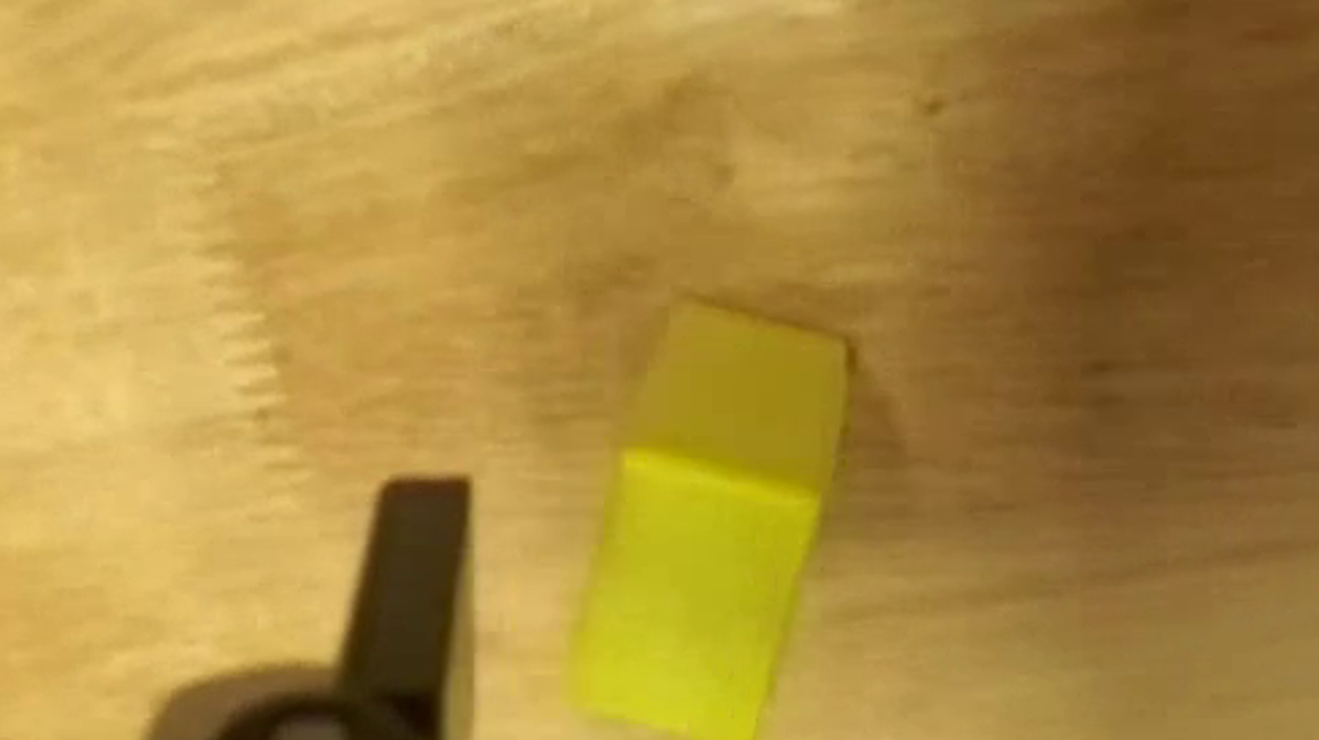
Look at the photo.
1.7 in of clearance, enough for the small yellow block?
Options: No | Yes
Yes
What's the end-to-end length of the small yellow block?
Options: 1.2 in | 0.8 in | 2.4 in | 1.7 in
1.7 in
